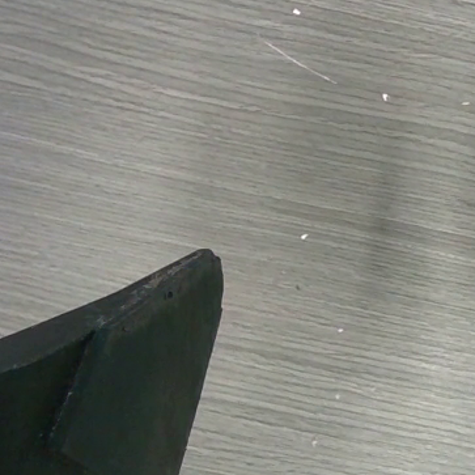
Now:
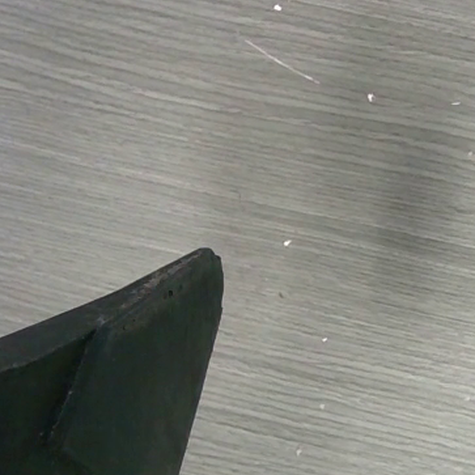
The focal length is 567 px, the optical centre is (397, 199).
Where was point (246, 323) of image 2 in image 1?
[263, 316]
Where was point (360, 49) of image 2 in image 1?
[375, 51]
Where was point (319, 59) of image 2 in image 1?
[337, 61]
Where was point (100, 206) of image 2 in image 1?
[117, 201]
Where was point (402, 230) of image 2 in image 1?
[415, 223]
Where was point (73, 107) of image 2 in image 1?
[93, 105]
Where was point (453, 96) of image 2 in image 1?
[463, 96]
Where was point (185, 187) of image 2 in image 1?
[203, 183]
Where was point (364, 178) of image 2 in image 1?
[379, 174]
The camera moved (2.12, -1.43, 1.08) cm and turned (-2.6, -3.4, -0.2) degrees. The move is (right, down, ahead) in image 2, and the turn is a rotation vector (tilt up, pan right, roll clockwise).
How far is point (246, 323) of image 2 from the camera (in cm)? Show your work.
Match in image 1: (263, 316)
Lens distortion: small
With the camera's turn undone = (263, 316) rotated by (2.6, 3.4, 0.2) degrees = (299, 288)
Shift in x = 299 - 246 = 53 px
Pixels from centre = 299 - 397 = -98 px
Depth = (focal length * move right - pixels from centre * move ahead) / shift = (567 * 2.12 - (-98) * 1.08) / 53 = (1202.04 - (-105.84)) / 53 = 1307.88 / 53 = 24.7 cm
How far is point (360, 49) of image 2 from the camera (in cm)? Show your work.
Match in image 1: (375, 51)
Lens distortion: small
With the camera's turn undone = (375, 51) rotated by (2.6, 3.4, 0.2) degrees = (409, 23)
Shift in x = 409 - 360 = 49 px
Pixels from centre = 409 - 397 = 12 px
Depth = (focal length * move right - pixels from centre * move ahead) / shift = (567 * 2.12 - 12 * 1.08) / 49 = (1202.04 - 12.96) / 49 = 1189.08 / 49 = 24.3 cm
